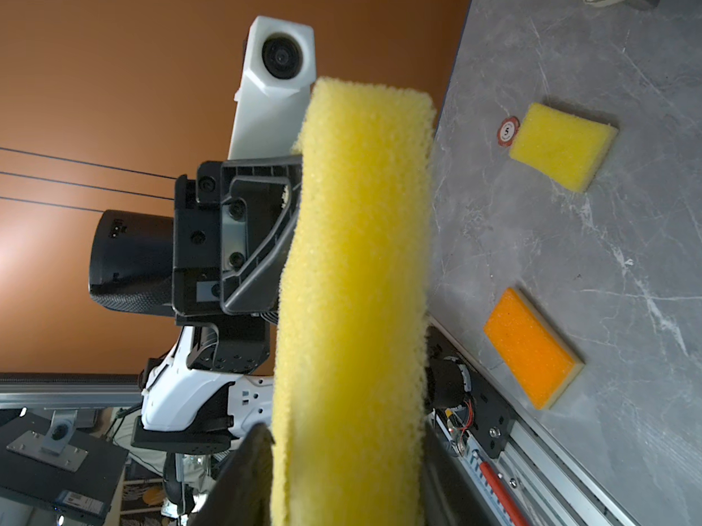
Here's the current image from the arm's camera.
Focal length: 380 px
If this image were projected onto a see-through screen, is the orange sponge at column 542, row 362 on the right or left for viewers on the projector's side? right
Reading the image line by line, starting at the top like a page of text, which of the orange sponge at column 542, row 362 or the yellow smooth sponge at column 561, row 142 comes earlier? the yellow smooth sponge
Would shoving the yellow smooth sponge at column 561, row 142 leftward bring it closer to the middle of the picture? yes
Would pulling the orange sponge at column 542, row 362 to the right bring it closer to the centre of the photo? no
